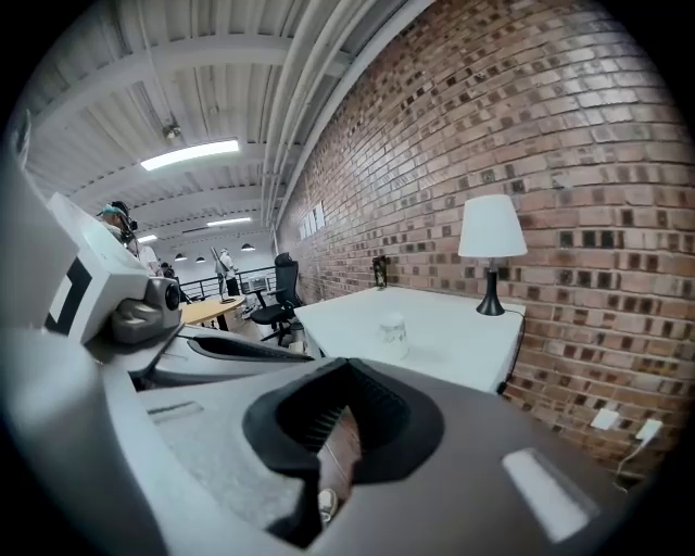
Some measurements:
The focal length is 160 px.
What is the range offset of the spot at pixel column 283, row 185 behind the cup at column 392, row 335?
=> I'd say 121.3 inches.
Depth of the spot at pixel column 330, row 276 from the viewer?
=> Close to 74.5 inches.
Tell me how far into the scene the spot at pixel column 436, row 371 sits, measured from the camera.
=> I'd say 10.9 inches.
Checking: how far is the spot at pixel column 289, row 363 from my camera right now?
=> About 3.8 inches from the camera.
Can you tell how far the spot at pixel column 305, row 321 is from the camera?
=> About 25.0 inches.
